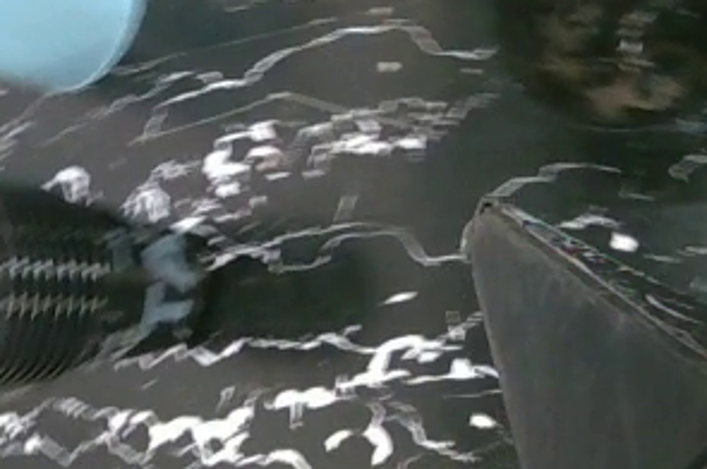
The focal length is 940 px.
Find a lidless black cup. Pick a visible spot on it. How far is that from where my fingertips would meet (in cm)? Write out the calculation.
Where the fingertips would meet: pixel (207, 230), depth: about 14.9 cm
Lidless black cup: pixel (58, 285), depth: about 36.7 cm
Ahead = object depth - fingertip depth = 36.7 - 14.9 = 21.8 cm
Right of the fingertips: about -6.1 cm
Down from the fingertips: about 5.0 cm
Distance = sqrt(ahead^2 + right^2 + down^2) = sqrt(21.8^2 + (-6.1)^2 + 5.0^2) = 23.2 cm
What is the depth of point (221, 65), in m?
0.485
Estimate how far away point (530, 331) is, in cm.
12.4
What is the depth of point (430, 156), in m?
0.404
